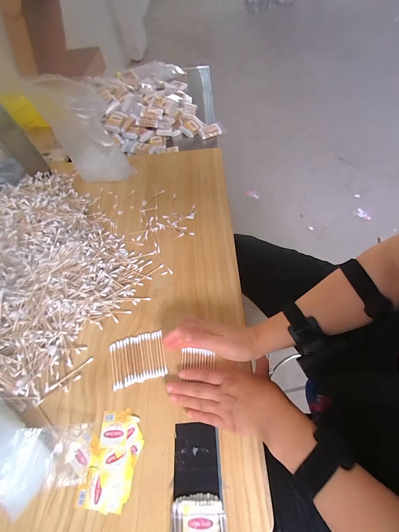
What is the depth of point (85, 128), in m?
0.449
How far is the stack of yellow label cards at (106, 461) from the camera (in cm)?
30.5
